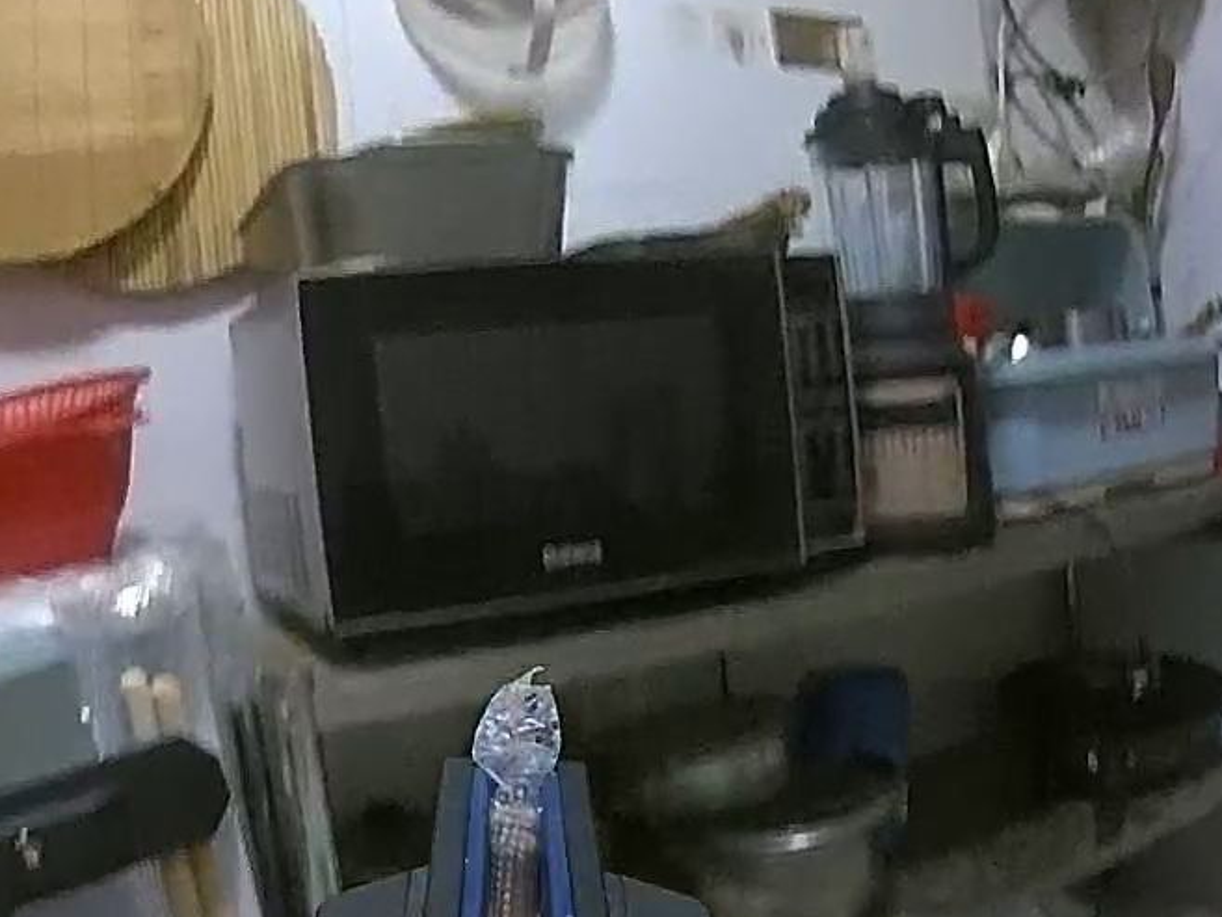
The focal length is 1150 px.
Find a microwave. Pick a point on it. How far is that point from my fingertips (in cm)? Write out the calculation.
Where the fingertips would meet: pixel (519, 831), depth ~ 12.9 cm
Microwave: pixel (495, 441), depth ~ 82.7 cm
Ahead = object depth - fingertip depth = 82.7 - 12.9 = 69.8 cm
Right of the fingertips ~ -1.1 cm
Down from the fingertips ~ -9.1 cm
Straight-line distance = sqrt(ahead**2 + right**2 + down**2) = sqrt(69.8**2 + (-1.1)**2 + (-9.1)**2) = 70.4 cm
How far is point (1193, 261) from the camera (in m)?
1.49
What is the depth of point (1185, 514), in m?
1.11
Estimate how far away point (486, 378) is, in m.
0.82
